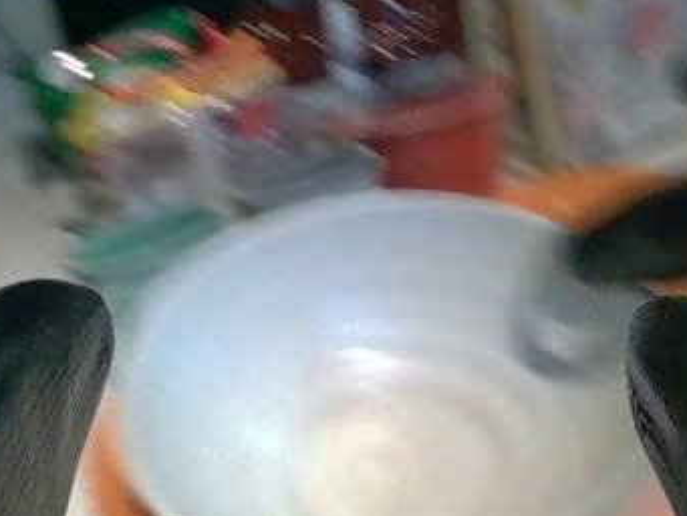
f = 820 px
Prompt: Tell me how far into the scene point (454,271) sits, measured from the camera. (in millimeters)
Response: The depth is 291 mm.

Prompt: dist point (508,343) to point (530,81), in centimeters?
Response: Just about 31.4 cm.

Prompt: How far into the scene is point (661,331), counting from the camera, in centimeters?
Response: The camera is 9.4 cm from point (661,331).

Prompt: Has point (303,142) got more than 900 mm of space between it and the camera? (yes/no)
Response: No

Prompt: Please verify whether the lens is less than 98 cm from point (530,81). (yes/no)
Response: Yes

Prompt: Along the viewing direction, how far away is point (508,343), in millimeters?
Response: Estimated at 279 mm.

